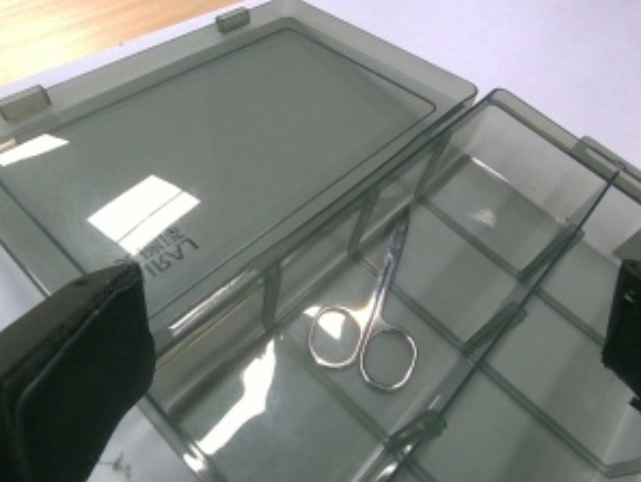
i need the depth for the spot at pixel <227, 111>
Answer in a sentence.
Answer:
Looking through the camera, the spot at pixel <227, 111> is about 234 mm away.
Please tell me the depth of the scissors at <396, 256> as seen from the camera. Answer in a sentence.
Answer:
Along the camera's viewing axis, the scissors at <396, 256> are 203 mm out.
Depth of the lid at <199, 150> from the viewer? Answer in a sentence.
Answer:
The picture puts the lid at <199, 150> at a depth of 217 mm.
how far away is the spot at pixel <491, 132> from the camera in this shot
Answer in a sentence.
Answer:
In this image, the depth of the spot at pixel <491, 132> is roughly 231 mm.
